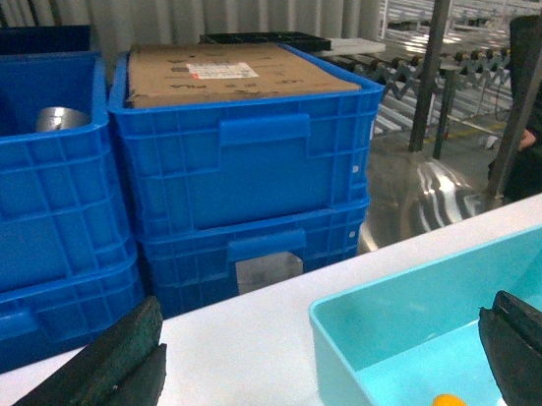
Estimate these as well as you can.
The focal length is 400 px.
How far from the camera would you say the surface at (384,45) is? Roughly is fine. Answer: about 179 cm
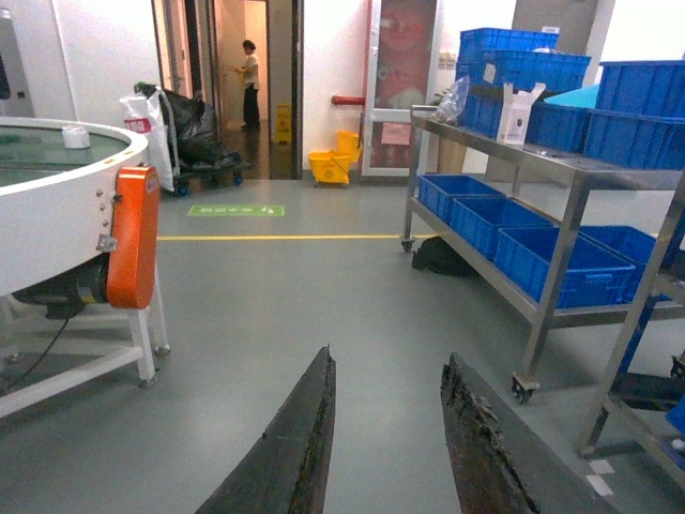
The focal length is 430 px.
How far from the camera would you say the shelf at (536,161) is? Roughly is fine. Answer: about 149 cm
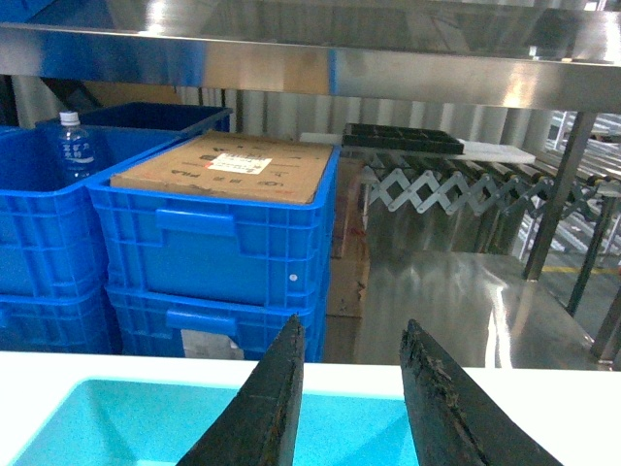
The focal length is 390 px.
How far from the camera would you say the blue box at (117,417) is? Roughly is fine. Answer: about 36 cm
